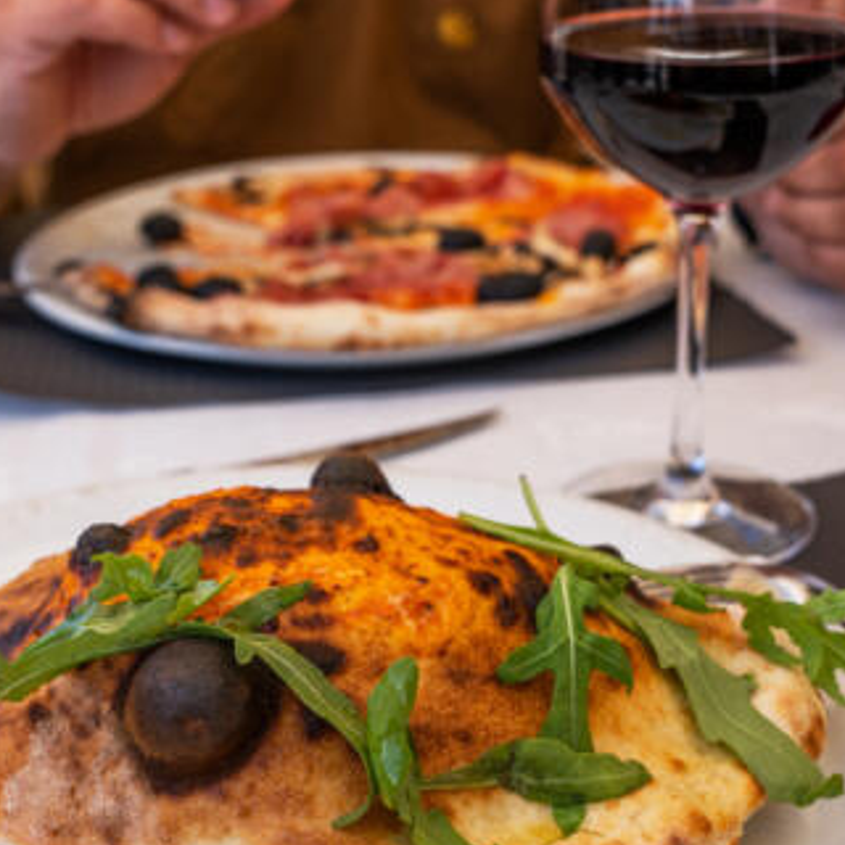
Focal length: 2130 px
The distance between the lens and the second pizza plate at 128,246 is 855 millimeters.
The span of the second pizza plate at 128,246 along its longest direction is 258 millimeters.
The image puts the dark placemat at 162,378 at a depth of 727 millimeters.
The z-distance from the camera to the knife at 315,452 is 653 millimeters.
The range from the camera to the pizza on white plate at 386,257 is 831 millimeters.
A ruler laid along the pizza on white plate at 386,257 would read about 241 millimeters.
